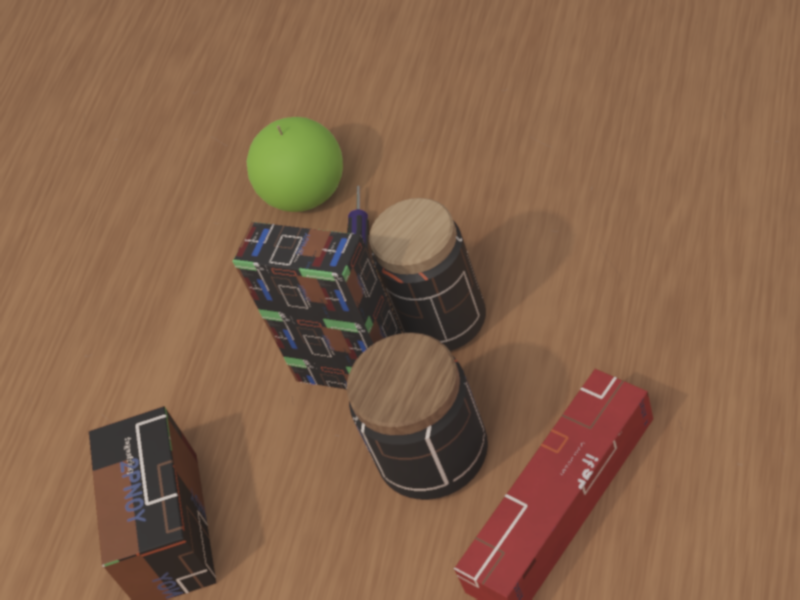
the jar seen at [417, 416] → the box seen at [150, 507] length: 8 inches
3D distance between the spot at pixel [621, 459] and the spot at pixel [161, 372]: 16 inches
the jar seen at [417, 416] depth value: 42 inches
depth reading for the box seen at [150, 507]: 44 inches
viewer distance to the spot at pixel [621, 459]: 44 inches
the spot at pixel [188, 146] distance from lens: 57 inches
the spot at pixel [188, 146] to the spot at pixel [652, 246] straight line: 18 inches
farther of the spot at pixel [518, 563] and the spot at pixel [652, 246]: the spot at pixel [652, 246]
